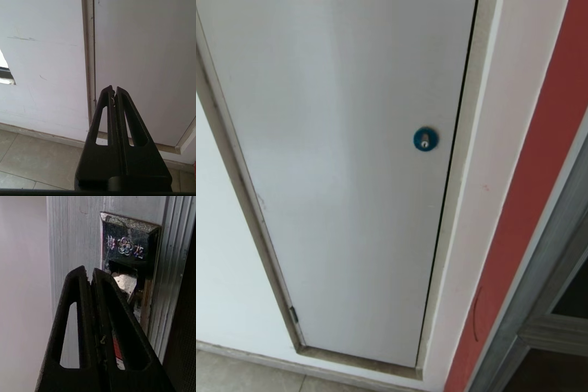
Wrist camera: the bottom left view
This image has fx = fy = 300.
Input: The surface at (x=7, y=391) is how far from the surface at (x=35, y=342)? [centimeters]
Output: It's about 35.6 centimeters.
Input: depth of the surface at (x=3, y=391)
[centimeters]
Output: Around 94.5 centimeters.
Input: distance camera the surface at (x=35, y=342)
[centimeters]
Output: 65.4 centimeters or so.
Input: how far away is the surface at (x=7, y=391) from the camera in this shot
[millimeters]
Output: The depth is 918 millimeters.
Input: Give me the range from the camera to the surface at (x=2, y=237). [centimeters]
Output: About 55.4 centimeters.
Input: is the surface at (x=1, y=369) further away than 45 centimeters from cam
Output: Yes.
